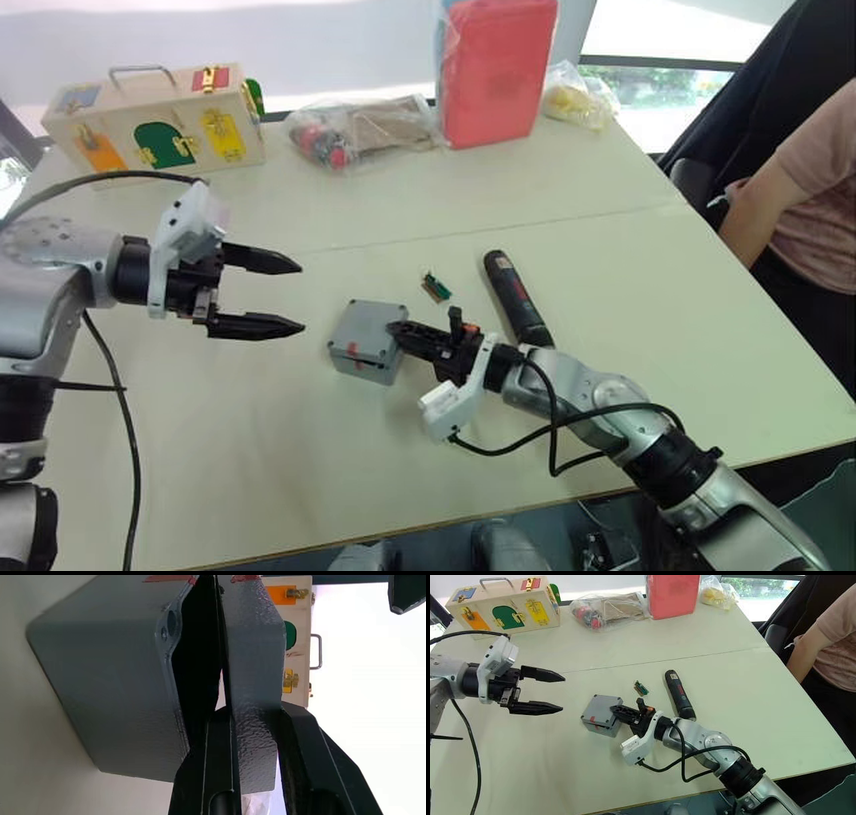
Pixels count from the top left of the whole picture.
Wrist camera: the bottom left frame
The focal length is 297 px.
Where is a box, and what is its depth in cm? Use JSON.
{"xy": [117, 667], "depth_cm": 8.2}
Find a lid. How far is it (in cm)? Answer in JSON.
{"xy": [252, 651], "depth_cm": 8.3}
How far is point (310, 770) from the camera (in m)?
0.065
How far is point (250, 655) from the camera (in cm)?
8.4
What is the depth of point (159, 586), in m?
0.097
